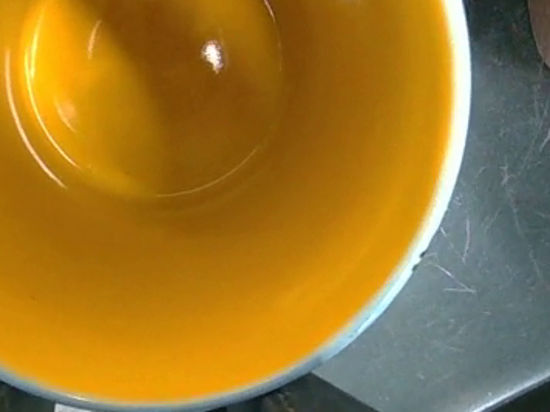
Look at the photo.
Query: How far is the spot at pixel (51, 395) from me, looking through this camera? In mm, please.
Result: 90 millimetres
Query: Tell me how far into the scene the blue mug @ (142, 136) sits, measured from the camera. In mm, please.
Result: 142 millimetres
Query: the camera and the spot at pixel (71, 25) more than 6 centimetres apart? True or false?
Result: true
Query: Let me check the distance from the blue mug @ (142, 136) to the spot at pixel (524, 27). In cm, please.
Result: 12.3 centimetres
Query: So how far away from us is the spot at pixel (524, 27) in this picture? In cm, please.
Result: 20.8 centimetres
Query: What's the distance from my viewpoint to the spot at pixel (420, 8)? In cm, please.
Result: 9.4 centimetres
